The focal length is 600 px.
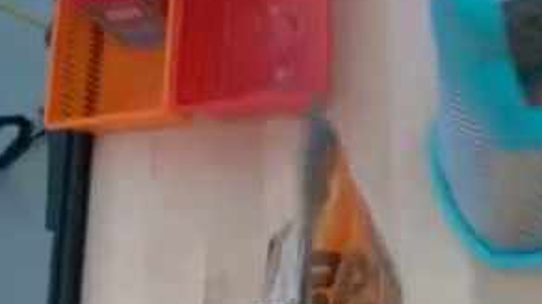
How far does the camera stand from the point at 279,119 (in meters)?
0.460

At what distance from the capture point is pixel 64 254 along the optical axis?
47.1cm

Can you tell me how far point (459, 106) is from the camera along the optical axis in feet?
0.827

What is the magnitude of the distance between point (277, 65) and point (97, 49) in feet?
0.531

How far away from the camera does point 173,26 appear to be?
44.7 centimetres

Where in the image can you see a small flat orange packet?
[340,254]

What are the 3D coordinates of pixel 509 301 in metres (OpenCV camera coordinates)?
(0.144, 0.091, 0.367)

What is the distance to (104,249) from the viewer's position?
47.7cm

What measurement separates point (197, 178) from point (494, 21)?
1.040ft

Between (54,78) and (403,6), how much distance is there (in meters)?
0.270

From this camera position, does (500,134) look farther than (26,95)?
No

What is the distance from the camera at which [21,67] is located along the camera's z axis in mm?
1746

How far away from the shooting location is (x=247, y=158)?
1.503ft

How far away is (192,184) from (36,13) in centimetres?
152.1

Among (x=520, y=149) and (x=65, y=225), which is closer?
(x=520, y=149)

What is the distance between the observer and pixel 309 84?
0.456 meters

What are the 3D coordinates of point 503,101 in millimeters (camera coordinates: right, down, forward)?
(76, -16, 205)

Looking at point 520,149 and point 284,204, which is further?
point 284,204
